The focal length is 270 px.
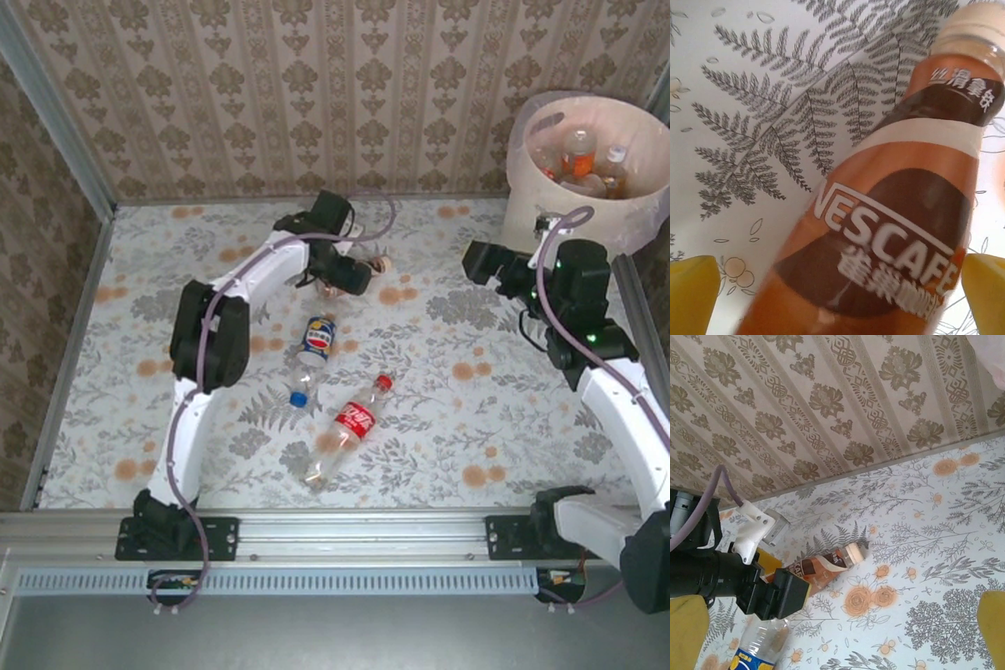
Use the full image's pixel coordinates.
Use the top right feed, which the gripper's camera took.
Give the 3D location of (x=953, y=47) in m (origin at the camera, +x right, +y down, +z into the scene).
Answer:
(0.041, -0.042, 0.095)

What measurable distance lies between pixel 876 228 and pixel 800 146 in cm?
6.8

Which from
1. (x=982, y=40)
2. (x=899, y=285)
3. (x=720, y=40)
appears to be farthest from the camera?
(x=720, y=40)

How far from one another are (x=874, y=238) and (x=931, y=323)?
0.030m

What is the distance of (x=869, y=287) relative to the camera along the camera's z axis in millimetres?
68

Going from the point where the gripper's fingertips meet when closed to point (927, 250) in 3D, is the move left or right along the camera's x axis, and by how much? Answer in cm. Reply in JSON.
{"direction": "right", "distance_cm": 2.3}

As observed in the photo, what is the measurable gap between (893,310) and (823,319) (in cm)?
1.8

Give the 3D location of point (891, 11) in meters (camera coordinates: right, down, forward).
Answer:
(0.025, -0.074, 0.128)

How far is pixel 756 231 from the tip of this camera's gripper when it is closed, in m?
0.053

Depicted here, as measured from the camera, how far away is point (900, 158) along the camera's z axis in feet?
0.262

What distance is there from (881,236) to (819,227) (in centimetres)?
1.8

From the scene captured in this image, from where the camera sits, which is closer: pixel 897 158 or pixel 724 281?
pixel 897 158

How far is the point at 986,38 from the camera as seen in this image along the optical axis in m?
0.094

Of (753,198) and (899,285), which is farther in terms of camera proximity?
(753,198)

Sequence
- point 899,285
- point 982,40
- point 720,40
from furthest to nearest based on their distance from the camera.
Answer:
point 720,40
point 982,40
point 899,285

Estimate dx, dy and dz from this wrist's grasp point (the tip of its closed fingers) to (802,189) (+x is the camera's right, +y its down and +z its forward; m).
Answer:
(-0.017, -0.024, 0.035)

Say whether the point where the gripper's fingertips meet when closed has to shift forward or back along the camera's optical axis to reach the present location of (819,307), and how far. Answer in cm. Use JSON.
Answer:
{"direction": "back", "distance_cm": 2.5}

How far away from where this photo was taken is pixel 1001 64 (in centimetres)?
9.5

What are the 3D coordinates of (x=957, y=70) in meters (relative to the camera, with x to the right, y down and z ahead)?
(0.040, -0.033, 0.091)

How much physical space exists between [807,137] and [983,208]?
90mm

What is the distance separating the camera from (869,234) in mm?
71

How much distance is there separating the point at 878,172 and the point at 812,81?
6.9 centimetres

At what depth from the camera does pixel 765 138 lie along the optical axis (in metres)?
0.128

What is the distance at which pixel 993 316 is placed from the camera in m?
0.079

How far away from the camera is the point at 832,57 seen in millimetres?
128

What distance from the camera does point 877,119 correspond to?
0.128m
